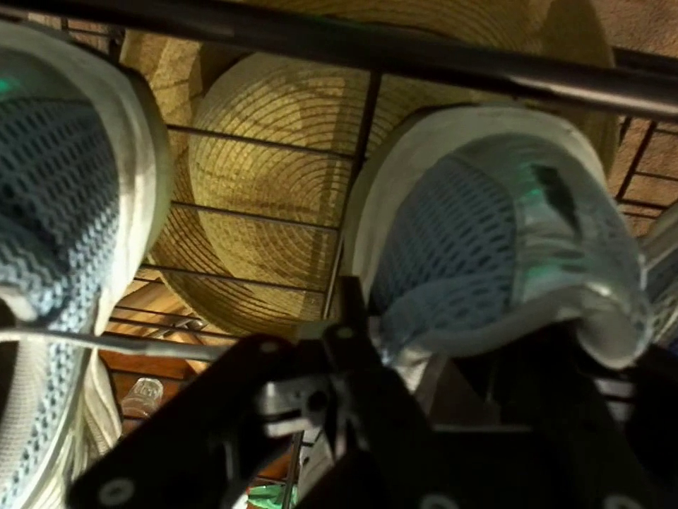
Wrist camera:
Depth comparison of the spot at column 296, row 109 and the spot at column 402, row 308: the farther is the spot at column 296, row 109.
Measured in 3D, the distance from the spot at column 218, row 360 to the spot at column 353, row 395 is 34 mm.
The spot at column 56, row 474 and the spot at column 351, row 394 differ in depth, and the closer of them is the spot at column 351, row 394.
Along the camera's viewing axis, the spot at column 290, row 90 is 236 mm out.
